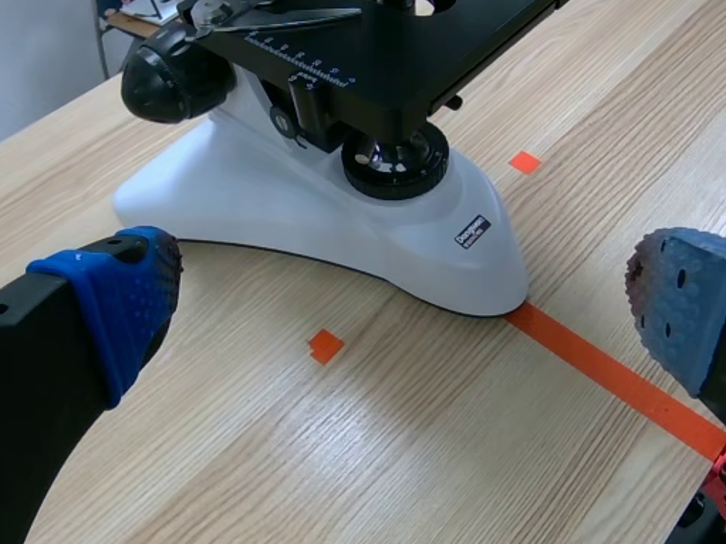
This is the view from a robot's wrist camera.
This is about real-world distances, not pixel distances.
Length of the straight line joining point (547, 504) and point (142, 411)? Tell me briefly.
About 9.5in.
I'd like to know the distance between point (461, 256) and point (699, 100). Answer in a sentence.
I get 11.6in.
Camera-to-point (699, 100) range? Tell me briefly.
Approximately 18.1in.
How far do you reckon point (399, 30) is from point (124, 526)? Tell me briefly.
Approximately 11.6in.
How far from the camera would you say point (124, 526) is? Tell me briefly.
Roughly 12.1in from the viewpoint.
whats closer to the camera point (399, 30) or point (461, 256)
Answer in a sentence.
Point (399, 30) sits closer.
